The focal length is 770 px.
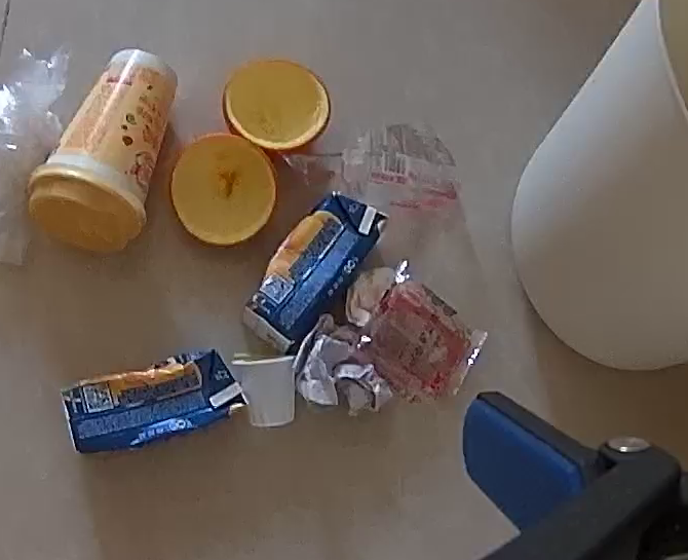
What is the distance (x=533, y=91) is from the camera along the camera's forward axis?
59.1 centimetres

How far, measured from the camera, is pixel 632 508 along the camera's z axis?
0.281 ft

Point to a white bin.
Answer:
(637,246)

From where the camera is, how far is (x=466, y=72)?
0.58m

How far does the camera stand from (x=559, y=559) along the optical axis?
7.6 cm

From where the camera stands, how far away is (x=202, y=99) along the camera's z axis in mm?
531
